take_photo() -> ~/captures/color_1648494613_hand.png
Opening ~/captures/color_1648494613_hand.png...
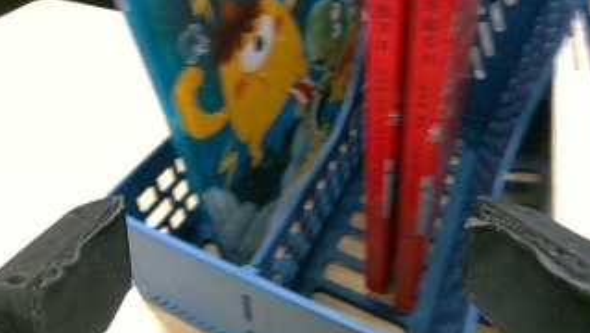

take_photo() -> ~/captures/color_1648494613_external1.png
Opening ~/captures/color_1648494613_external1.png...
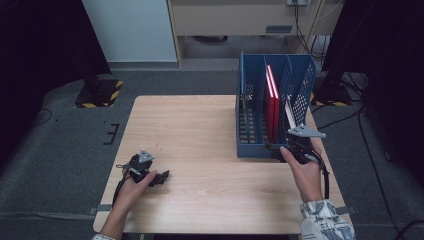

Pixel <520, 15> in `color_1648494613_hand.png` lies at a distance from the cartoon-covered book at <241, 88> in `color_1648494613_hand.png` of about 208 mm.
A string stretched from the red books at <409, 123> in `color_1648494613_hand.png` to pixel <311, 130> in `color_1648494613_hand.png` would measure 142 mm.
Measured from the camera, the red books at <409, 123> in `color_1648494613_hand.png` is 156 mm away.
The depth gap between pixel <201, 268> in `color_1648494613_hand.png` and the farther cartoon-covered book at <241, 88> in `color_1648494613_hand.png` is 38 mm.
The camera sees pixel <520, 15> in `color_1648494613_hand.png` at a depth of 292 mm.
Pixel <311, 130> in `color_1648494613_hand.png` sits 294 mm from the camera.
